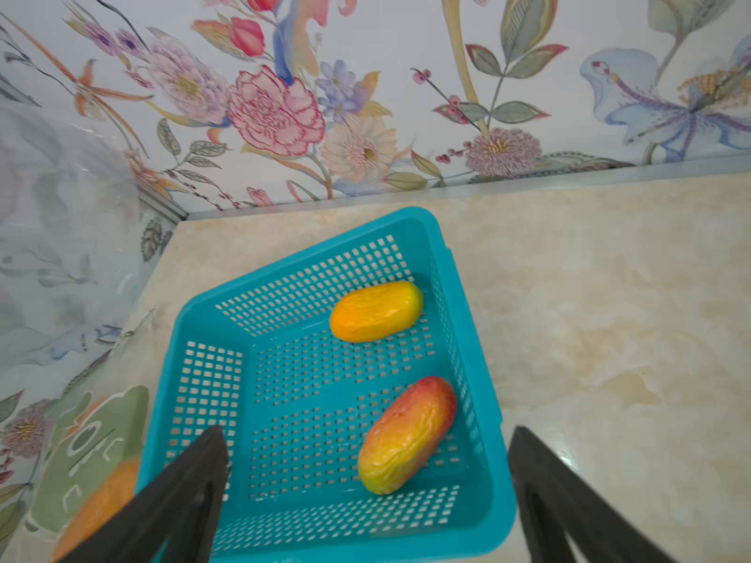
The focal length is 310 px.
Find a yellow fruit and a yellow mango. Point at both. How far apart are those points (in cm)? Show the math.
Yellow fruit: at (381, 309), depth ≈ 34.4 cm
Yellow mango: at (406, 435), depth ≈ 27.8 cm
Gap in the image plane ≈ 9.8 cm
Depth gap = 34.4 - 27.8 = 6.6 cm
Straight-line distance = sqrt(gap in the image plane^2 + depth gap^2) = sqrt(9.8^2 + 6.6^2) = 11.8 cm
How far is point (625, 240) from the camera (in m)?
0.327
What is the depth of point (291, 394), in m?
0.405
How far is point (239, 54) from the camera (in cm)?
36.0
